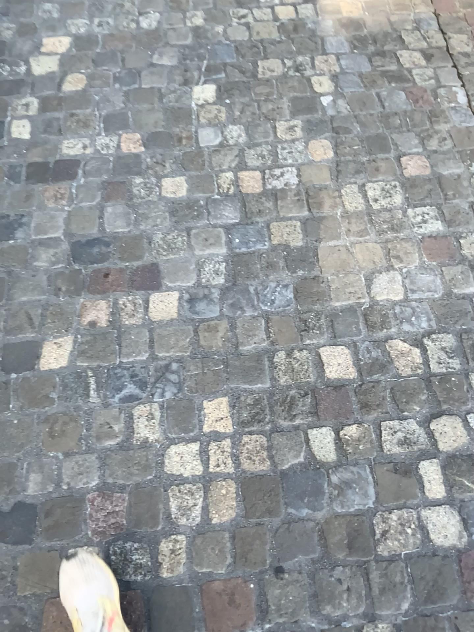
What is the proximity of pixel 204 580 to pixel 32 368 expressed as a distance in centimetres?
68

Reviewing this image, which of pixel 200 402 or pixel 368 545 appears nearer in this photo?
pixel 368 545

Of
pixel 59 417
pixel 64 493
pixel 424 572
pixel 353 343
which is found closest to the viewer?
pixel 424 572

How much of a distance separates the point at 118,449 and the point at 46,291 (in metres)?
0.51

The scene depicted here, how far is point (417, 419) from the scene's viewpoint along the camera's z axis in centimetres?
130

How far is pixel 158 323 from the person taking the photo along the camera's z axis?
4.68ft

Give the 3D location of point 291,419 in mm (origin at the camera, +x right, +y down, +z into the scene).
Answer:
(132, 261, 1301)

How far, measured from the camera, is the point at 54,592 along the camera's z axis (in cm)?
112

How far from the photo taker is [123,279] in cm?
149

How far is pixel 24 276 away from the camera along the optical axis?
1.49m

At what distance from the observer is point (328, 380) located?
135cm

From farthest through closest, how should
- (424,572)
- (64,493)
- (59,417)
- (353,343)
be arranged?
(353,343), (59,417), (64,493), (424,572)

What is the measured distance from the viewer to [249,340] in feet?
4.60

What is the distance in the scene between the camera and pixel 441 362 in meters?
1.37

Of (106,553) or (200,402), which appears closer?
(106,553)

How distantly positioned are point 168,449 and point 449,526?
2.19ft

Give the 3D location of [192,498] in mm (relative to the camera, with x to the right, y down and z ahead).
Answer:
(-105, 426, 1213)

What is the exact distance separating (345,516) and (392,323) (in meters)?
0.53

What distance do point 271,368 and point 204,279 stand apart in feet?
1.07

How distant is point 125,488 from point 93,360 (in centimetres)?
34

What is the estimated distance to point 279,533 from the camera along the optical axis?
118 centimetres

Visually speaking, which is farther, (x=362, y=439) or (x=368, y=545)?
(x=362, y=439)

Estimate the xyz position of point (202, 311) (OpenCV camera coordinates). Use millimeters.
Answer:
(-98, -9, 1442)
